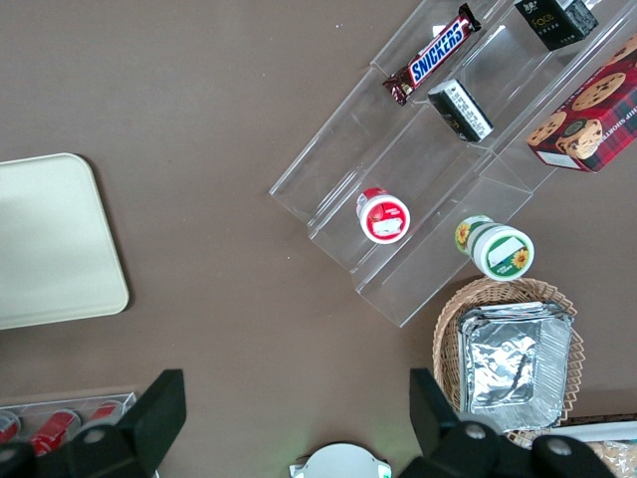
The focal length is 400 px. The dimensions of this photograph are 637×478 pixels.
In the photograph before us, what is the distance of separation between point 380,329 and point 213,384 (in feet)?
0.98

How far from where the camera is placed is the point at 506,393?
61.1 centimetres

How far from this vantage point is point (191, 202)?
58.6 centimetres

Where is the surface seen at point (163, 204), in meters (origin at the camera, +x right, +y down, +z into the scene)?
(-0.238, -0.047, 0.586)

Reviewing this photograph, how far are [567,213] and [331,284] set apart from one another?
1.245 ft

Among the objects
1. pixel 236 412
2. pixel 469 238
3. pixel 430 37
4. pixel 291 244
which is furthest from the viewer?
pixel 236 412

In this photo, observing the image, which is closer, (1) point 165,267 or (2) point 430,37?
(2) point 430,37

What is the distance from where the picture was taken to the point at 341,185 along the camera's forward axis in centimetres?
58.3

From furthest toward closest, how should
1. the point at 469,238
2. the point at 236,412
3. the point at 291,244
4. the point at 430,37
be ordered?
the point at 236,412 > the point at 291,244 > the point at 430,37 > the point at 469,238

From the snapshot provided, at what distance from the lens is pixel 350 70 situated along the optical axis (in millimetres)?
540

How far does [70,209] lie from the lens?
1.903 feet

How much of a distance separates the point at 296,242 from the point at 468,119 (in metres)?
0.30

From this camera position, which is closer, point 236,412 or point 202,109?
point 202,109

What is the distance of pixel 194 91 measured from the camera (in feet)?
1.78

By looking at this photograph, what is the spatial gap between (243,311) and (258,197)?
18.9 cm

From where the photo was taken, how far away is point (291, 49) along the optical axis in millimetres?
529

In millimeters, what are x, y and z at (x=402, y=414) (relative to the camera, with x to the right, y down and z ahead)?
(142, 326, 724)

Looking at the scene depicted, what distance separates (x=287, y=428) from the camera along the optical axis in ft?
2.32

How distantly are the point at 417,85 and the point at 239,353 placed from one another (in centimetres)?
49.0

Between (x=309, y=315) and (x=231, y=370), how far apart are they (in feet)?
0.55

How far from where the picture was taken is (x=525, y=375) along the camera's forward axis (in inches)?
23.86

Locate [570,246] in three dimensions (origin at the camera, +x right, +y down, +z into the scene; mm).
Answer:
(387, 16, 625)
